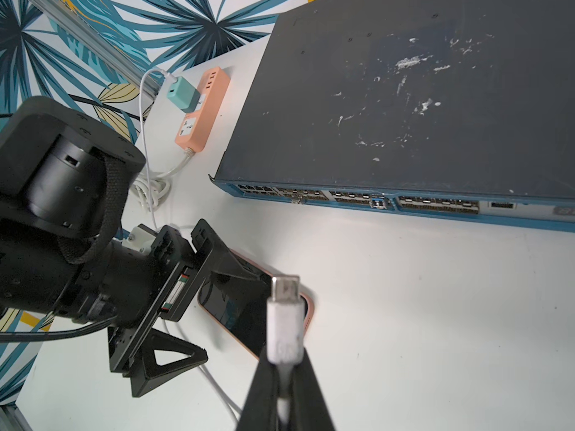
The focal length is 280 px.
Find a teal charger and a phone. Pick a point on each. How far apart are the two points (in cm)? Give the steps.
Teal charger: at (182, 94), depth ≈ 49.1 cm
Phone: at (232, 299), depth ≈ 33.4 cm
Difference in the image plane ≈ 30.7 cm
Depth difference = 49.1 − 33.4 = 15.7 cm
Distance = √(difference in the image plane² + depth difference²) = √(30.7² + 15.7²) = 34.5 cm
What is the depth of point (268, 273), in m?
0.323
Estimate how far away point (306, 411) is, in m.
0.066
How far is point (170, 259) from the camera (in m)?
0.223
